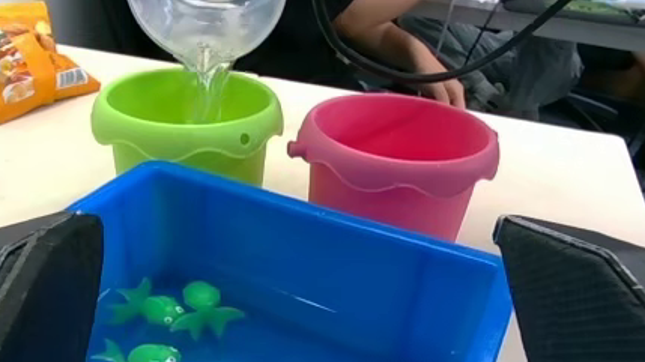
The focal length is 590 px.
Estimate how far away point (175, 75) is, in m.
0.41
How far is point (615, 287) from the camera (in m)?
0.07
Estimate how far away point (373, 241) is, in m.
0.26
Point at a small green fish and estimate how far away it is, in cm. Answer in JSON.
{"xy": [160, 310], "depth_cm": 30.6}
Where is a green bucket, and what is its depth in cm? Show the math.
Position in the image: (127, 122)
Edges: (92, 115), (280, 132)
Apparent size = sqrt((280 - 92)^2 + (132 - 115)^2) = 189 px
Real size ≈ 11.0 cm
Distance from the camera = focal length * real size / apparent size = 590 * 11.0 / 189 = 34.3 cm
